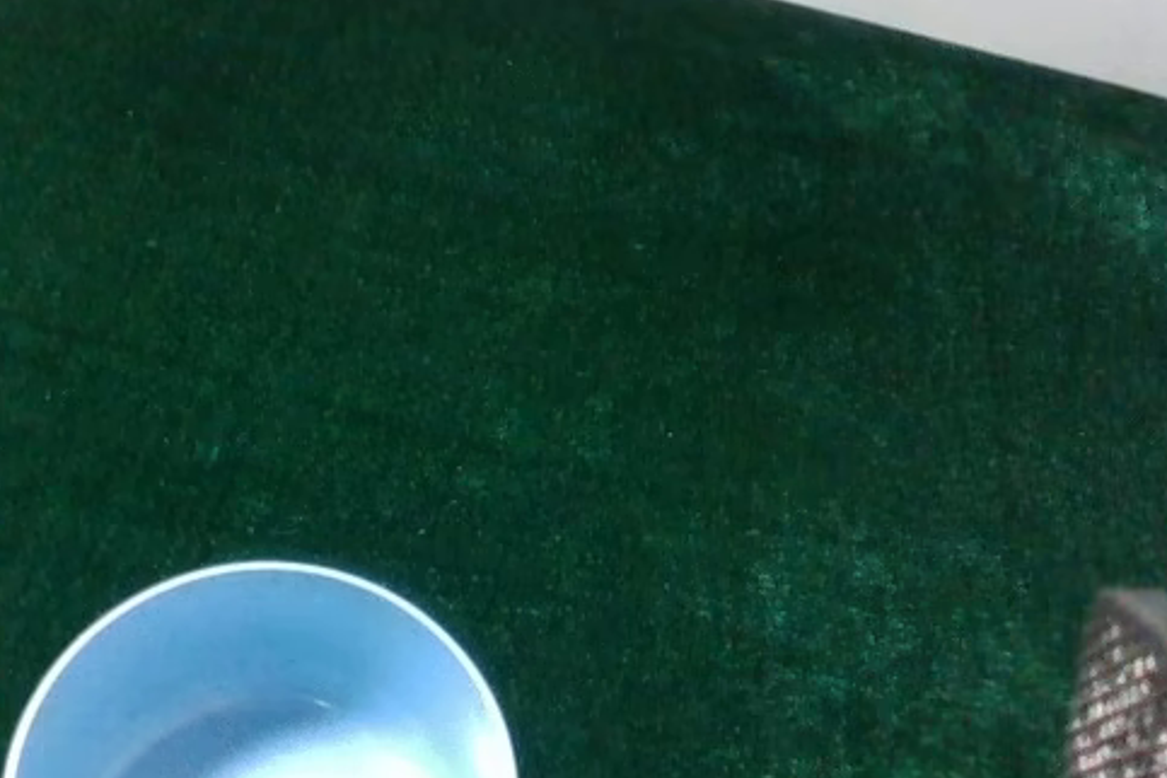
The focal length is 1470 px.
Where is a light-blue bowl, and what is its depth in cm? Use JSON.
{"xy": [262, 735], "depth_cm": 38.6}
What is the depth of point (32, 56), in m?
0.560
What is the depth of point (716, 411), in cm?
50.2
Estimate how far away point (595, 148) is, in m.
0.585
